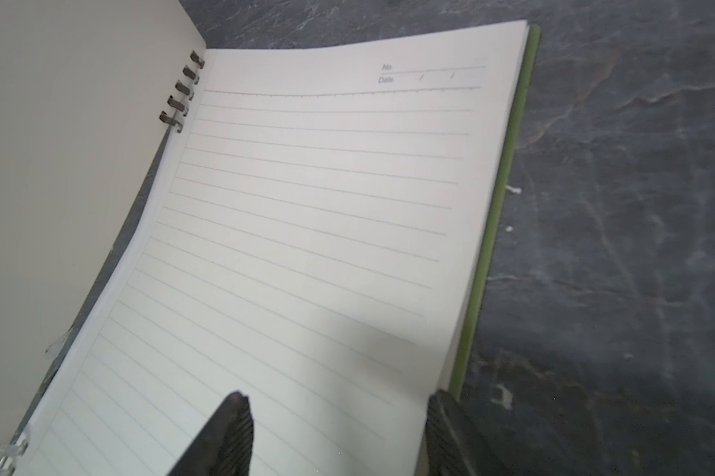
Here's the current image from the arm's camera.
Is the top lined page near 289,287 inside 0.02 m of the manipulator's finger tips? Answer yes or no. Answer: No
